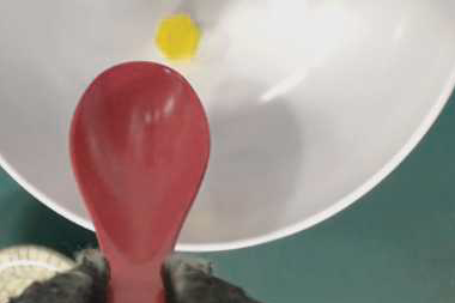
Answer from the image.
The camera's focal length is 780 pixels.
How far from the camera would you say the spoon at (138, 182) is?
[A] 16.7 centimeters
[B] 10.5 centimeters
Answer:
[A]
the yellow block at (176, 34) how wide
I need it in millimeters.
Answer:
14 millimeters.
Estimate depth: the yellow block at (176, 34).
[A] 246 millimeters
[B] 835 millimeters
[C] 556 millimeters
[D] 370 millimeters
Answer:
[A]
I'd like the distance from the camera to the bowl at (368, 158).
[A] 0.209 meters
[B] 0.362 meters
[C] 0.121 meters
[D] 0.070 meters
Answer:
[A]
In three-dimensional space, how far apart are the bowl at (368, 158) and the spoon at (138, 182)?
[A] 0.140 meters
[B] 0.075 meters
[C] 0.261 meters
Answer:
[B]
